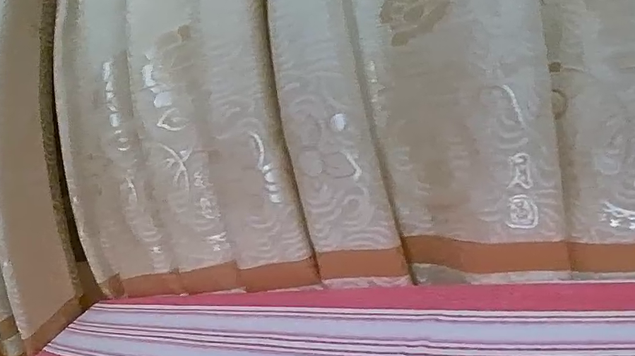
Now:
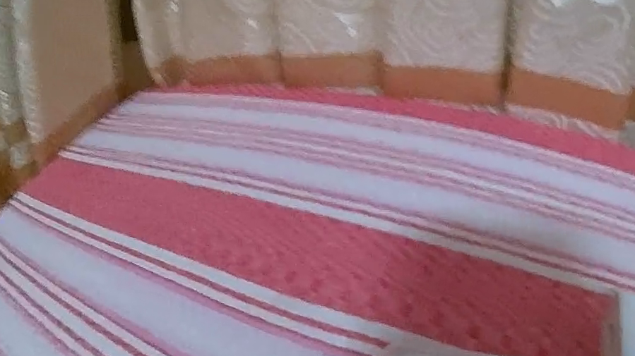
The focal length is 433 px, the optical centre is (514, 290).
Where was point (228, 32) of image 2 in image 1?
[143, 257]
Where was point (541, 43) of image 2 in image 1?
[322, 229]
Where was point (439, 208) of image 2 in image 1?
out of view
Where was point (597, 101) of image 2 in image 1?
[377, 259]
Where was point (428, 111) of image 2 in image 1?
[270, 298]
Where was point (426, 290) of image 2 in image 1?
out of view
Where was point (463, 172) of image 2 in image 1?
[277, 338]
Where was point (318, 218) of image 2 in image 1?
out of view
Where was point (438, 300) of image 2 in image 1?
out of view
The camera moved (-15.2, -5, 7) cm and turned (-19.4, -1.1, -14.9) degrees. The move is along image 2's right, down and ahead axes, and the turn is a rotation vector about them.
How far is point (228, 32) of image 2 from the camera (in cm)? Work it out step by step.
In image 1: (143, 257)
Lens distortion: too large to triangulate
Estimated depth ≈ 25.9 cm
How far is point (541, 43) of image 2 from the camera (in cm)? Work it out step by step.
In image 1: (322, 229)
Lens distortion: too large to triangulate
Estimated depth ≈ 25.6 cm
